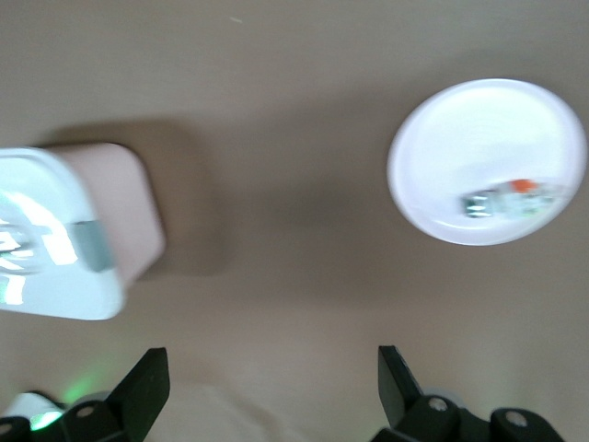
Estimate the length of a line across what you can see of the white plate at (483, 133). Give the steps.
Actual span ≈ 18.3 cm
Opposite edges: (486, 79), (486, 244)
Apparent span = 244 - 79 = 165 px
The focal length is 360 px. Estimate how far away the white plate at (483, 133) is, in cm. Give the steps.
Distance from the camera = focal length * actual span / apparent span = 360 * 18.3 / 165 = 39.9 cm
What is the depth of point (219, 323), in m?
0.630
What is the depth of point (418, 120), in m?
0.385
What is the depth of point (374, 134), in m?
0.416
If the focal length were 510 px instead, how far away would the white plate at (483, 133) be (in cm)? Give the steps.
Distance from the camera = focal length * actual span / apparent span = 510 * 18.3 / 165 = 56.6 cm
